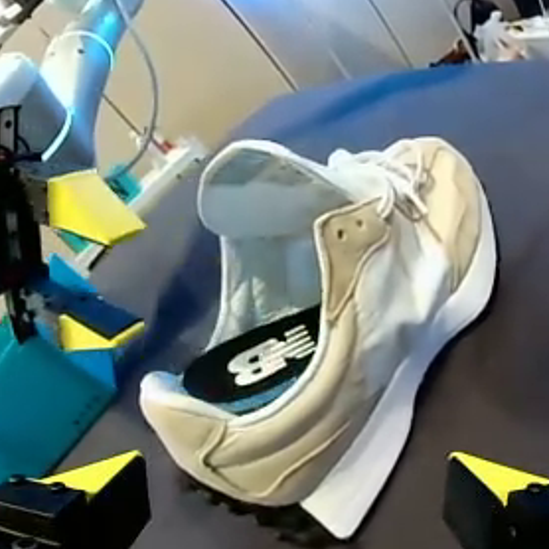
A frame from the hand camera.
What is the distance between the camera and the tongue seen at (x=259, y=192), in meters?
about 0.198 m
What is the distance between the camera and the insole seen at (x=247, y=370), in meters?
about 0.195 m
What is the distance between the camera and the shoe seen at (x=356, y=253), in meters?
about 0.181 m
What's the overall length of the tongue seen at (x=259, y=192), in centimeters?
about 7.6 cm
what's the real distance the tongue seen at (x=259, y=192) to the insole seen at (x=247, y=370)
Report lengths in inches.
about 3.4 in
